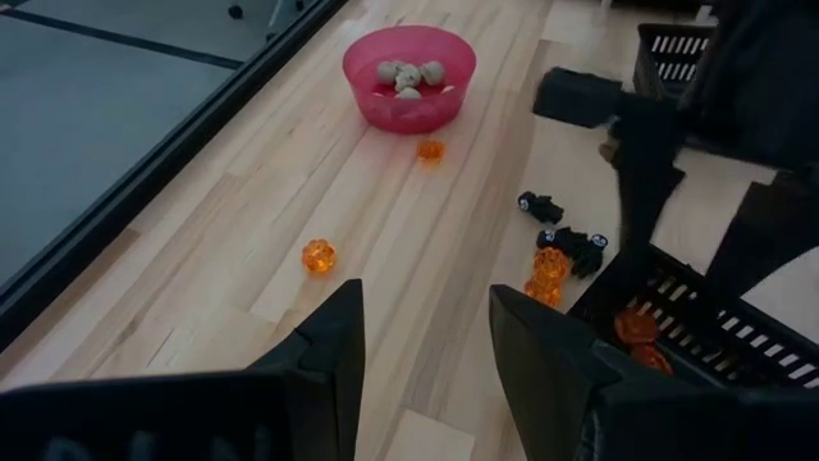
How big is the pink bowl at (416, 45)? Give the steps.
Real size ≈ 10.9 cm
Opposite edges: (348, 80), (469, 80)
Size in the image = 469 − 348 = 121 px
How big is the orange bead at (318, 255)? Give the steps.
Real size ≈ 2.3 cm
Opposite edges: (318, 240), (318, 273)
Size in the image = 273 − 240 = 33 px
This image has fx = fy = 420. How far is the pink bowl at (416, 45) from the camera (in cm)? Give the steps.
Distance from the camera = focal length × real size / size in the image = 420 × 10.9 / 121 = 37.8 cm
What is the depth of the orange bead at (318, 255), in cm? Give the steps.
Distance from the camera = focal length × real size / size in the image = 420 × 2.3 / 33 = 29.3 cm
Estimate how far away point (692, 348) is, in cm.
24.1
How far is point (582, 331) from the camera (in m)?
0.08
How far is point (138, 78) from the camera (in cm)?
189.1
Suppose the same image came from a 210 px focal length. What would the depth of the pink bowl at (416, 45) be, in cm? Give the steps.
Distance from the camera = focal length × real size / size in the image = 210 × 10.9 / 121 = 18.9 cm
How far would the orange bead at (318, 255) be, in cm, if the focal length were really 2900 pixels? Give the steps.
Distance from the camera = focal length × real size / size in the image = 2900 × 2.3 / 33 = 202.1 cm
